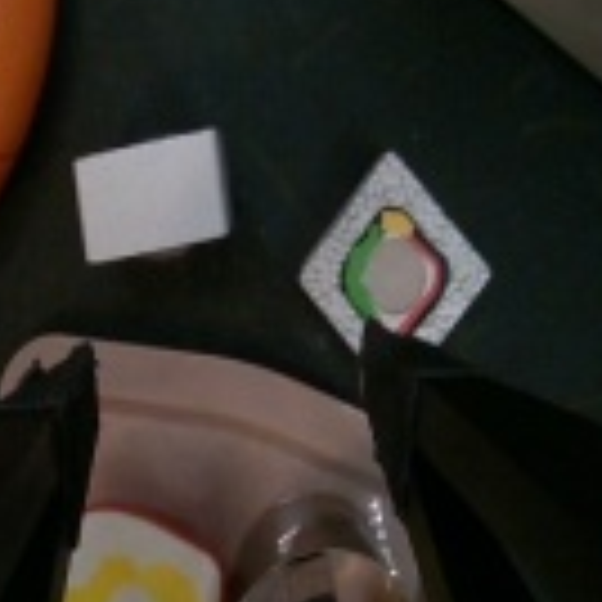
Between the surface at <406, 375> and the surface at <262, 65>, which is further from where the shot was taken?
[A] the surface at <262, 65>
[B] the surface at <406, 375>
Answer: A
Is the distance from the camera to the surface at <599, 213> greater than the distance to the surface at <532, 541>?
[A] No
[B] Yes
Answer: B
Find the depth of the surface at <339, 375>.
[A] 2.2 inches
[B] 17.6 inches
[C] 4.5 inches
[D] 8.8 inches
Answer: D
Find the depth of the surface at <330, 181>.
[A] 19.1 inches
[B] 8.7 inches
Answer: B
